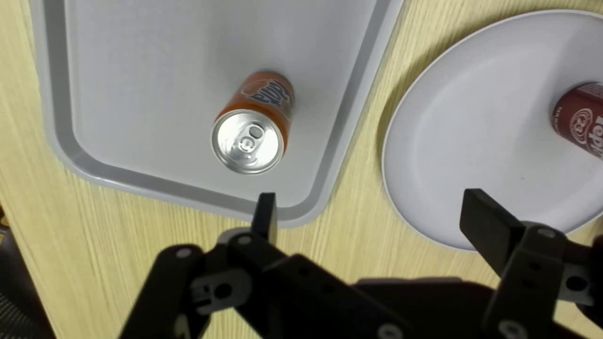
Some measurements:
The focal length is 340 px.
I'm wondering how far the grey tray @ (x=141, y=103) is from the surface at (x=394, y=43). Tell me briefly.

257mm

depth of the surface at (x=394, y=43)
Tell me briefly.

Roughly 315mm from the viewpoint.

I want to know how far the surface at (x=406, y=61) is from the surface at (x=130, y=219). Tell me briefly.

I get 371mm.

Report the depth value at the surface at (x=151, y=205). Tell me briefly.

Somewhere near 419mm.

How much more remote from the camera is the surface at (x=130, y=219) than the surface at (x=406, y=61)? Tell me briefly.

The gap is 108mm.

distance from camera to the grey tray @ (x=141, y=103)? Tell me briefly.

It's about 353mm away.

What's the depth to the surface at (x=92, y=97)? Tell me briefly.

Looks like 352mm.

